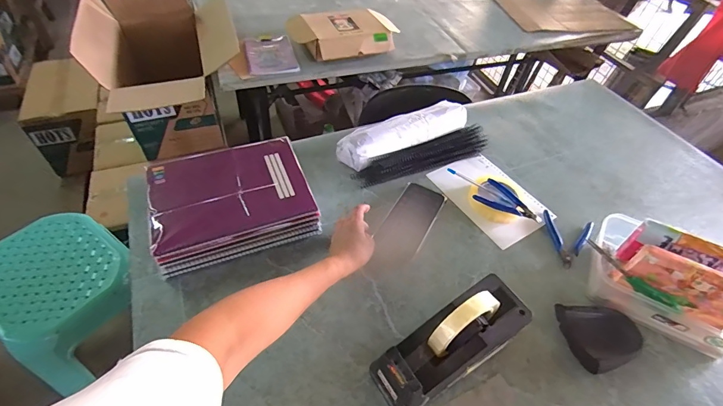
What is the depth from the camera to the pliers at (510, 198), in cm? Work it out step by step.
Edges: (478, 193), (541, 221)
Real size across the line of sight: about 13.1 cm
Apparent size = sqrt((541 - 478)^2 + (221 - 193)^2) = 69 px
Focal length: about 370 px
Distance = focal length * real size / apparent size = 370 * 13.1 / 69 = 70.2 cm
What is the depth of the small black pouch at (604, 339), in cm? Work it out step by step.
Edges: (564, 336), (643, 337)
Real size across the line of sight: about 11.3 cm
Apparent size = sqrt((643 - 564)^2 + (337 - 336)^2) = 79 px
Distance = focal length * real size / apparent size = 370 * 11.3 / 79 = 52.9 cm
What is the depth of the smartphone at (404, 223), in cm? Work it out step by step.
Edges: (426, 187), (384, 264)
Real size across the line of sight: about 15.5 cm
Apparent size = sqrt((426 - 384)^2 + (264 - 187)^2) = 88 px
Distance = focal length * real size / apparent size = 370 * 15.5 / 88 = 65.2 cm
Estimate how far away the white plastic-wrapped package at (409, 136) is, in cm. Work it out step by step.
Edges: (337, 158), (464, 105)
Real size across the line of sight: about 29.9 cm
Apparent size = sqrt((464 - 337)^2 + (158 - 105)^2) = 138 px
Distance = focal length * real size / apparent size = 370 * 29.9 / 138 = 80.2 cm
